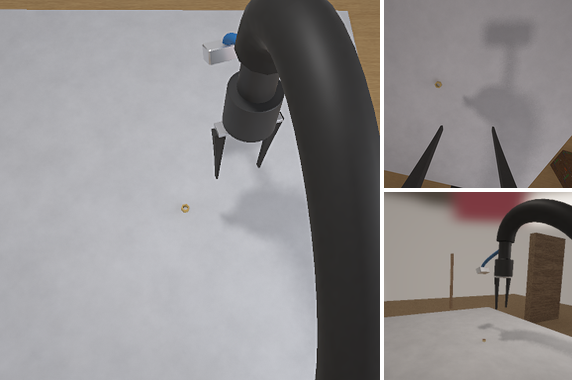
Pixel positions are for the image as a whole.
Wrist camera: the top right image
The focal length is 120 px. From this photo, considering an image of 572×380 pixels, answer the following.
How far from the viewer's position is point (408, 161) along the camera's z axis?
36.5 cm

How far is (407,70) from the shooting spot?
255 millimetres

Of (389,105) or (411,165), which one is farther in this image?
(411,165)

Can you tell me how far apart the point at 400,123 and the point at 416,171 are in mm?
255

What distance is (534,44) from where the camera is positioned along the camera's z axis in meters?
0.231

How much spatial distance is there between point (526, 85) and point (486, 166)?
0.907 ft

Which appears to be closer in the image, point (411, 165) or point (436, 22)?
point (436, 22)

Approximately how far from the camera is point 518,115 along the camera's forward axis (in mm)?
295

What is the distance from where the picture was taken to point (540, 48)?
234 millimetres

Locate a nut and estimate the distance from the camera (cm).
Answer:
[437, 85], 26.4 cm

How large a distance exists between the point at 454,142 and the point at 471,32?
276mm

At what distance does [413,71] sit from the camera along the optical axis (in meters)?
0.256

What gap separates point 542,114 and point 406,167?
1.408 feet

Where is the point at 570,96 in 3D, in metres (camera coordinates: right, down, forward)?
(0.210, 0.006, 0.272)

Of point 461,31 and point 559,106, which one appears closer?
point 461,31

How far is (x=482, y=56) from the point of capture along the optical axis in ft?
0.791

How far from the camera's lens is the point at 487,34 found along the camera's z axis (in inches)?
8.88

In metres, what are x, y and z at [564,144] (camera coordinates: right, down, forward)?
(0.860, 0.506, 1.195)
